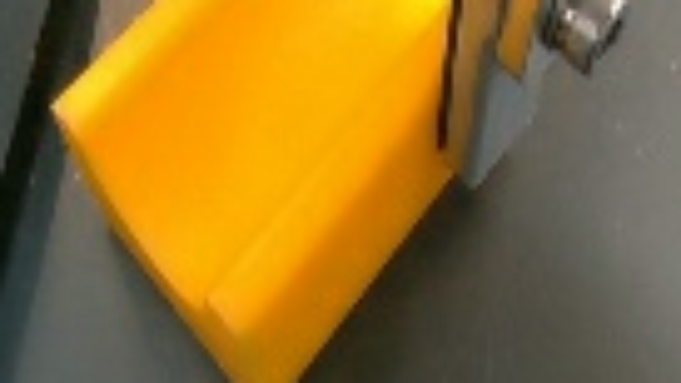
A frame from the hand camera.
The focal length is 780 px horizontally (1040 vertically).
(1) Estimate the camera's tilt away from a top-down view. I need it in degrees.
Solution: 32 deg
